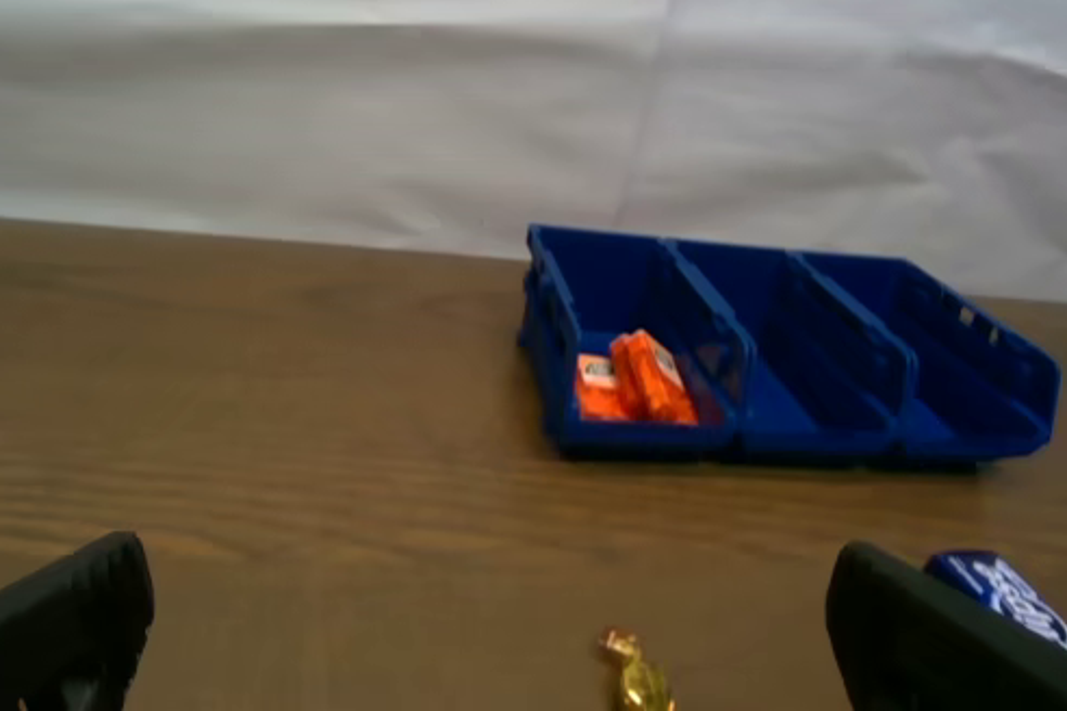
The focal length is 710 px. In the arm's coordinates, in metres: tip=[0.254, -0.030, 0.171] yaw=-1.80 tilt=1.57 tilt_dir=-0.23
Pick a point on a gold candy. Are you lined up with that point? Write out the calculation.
Gold candy: at (636, 675)
Where the gripper would land if lowered straight down: below the image
Gap right in the image ≈ 0.079 m
Gap up in the image ≈ 0.117 m
Image right, in the arm's axes = (cos(yaw), sin(yaw)) = (cos(-1.80), sin(-1.80)) = (-0.227, -0.974)
Image up, in the arm's axes = (-sin(yaw), cos(yaw)) = (0.974, -0.227)
Move = gap right × image right + gap up × image up = 0.079 × (-0.227, -0.974) + 0.117 × (0.974, -0.227) = (0.096, -0.104) m
New position = tip + move = (0.254, -0.030) + (0.096, -0.104) = (0.350, -0.134) m
Length of the move = √(0.096² + (-0.104)²) = 0.142 m
Lined up (within 0.02 m)? 0.142 ≥ 0.02, so no
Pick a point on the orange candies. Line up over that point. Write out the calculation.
Orange candies: at (636, 378)
Where the gripper would land if lowered straight down: below the image
Gap right in the image ≈ 0.095 m
Gap up in the image ≈ 0.290 m
Image right, in the arm's axes = (cos(yaw), sin(yaw)) = (cos(-1.80), sin(-1.80)) = (-0.227, -0.974)
Image up, in the arm's axes = (-sin(yaw), cos(yaw)) = (0.974, -0.227)
Move = gap right × image right + gap up × image up = 0.095 × (-0.227, -0.974) + 0.290 × (0.974, -0.227) = (0.261, -0.158) m
New position = tip + move = (0.254, -0.030) + (0.261, -0.158) = (0.515, -0.188) m
Length of the move = √(0.261² + (-0.158)²) = 0.305 m
Lined up before the move (within 0.02 m)? 0.305 ≥ 0.02, so no
